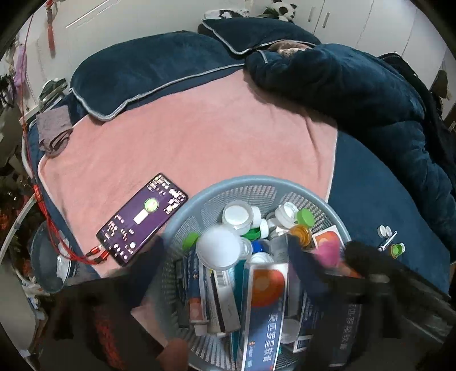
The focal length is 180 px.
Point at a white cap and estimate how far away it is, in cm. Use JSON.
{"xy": [218, 247], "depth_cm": 16.7}
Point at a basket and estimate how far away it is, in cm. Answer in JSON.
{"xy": [182, 211], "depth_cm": 19.0}
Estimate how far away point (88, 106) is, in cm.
29.3
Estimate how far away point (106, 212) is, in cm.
23.5
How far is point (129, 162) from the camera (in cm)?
28.2
